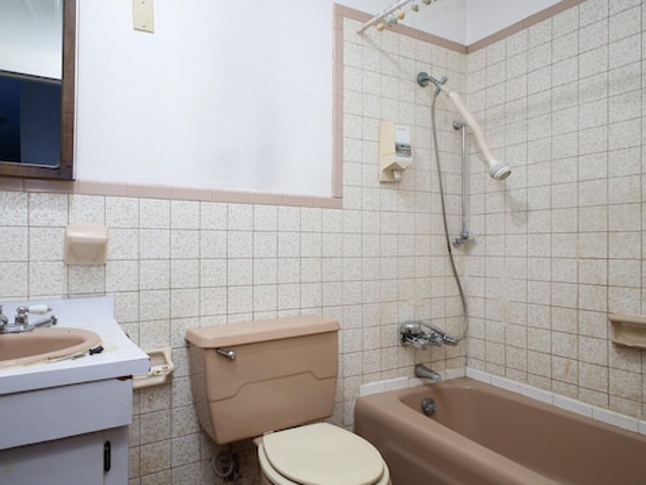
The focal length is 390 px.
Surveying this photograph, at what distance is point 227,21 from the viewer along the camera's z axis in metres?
1.46

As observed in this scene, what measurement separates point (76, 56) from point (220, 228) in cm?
73

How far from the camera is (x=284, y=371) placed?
138cm

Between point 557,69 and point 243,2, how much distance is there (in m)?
1.39

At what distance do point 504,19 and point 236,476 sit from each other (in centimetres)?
242

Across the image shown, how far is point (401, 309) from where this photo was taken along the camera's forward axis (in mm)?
1941

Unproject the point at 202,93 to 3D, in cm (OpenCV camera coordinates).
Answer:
(-45, -56, 142)

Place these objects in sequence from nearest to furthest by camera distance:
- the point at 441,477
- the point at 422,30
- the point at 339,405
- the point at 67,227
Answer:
the point at 67,227 → the point at 441,477 → the point at 339,405 → the point at 422,30

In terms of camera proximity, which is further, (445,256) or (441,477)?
(445,256)

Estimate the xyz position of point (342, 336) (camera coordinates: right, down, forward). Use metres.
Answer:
(0.08, 0.42, 1.74)

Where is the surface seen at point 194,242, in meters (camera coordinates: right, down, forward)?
(-0.48, 0.00, 1.39)

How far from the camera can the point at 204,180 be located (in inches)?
56.0

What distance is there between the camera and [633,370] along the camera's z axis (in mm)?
1607

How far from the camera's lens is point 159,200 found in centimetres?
132

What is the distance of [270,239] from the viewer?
156 cm

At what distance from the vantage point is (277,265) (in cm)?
158

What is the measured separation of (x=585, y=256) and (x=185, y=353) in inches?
65.3

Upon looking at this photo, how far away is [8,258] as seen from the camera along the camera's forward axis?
3.53 ft

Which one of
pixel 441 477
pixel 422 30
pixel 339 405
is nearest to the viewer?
pixel 441 477

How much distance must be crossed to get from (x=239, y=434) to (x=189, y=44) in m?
1.40

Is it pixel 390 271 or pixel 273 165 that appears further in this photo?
pixel 390 271

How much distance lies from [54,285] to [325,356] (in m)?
0.96

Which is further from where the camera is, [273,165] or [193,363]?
[273,165]
